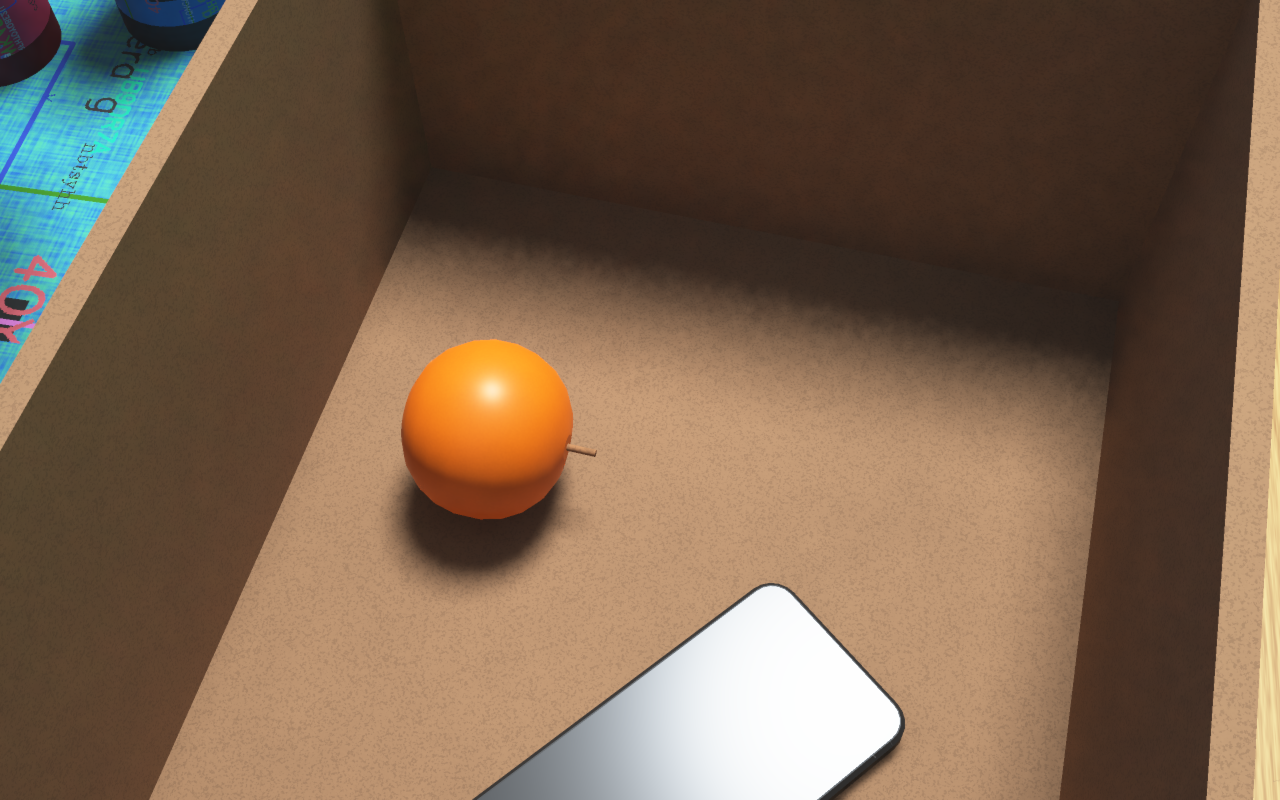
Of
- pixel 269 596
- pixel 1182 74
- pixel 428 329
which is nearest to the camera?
pixel 1182 74

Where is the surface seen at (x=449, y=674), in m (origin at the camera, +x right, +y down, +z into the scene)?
(-0.064, 0.092, 0.501)

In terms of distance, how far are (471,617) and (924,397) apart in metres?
0.186

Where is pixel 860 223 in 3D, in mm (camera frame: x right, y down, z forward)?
(86, -69, 580)

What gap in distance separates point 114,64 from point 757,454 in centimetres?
34.3

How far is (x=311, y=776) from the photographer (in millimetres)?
483

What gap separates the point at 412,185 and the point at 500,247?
1.75 inches

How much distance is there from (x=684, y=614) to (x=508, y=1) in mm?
224

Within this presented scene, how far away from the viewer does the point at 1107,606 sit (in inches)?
18.22

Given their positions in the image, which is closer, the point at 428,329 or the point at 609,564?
the point at 609,564

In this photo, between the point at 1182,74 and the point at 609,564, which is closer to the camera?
the point at 1182,74

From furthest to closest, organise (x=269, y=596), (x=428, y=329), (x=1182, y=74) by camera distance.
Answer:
(x=428, y=329)
(x=269, y=596)
(x=1182, y=74)

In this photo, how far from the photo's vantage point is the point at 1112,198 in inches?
20.96

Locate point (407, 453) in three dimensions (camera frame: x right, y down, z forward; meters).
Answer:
(-0.078, 0.018, 0.502)

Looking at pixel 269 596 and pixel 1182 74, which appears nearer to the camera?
pixel 1182 74

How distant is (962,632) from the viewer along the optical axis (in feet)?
1.658

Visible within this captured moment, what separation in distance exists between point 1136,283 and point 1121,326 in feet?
0.067

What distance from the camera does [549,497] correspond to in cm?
53.6

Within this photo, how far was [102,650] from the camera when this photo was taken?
42.8 centimetres

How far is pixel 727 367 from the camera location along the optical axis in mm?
565

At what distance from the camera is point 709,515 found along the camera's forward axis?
531 mm

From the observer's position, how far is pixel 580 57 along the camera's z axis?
54.4 cm

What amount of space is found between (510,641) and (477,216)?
187 mm
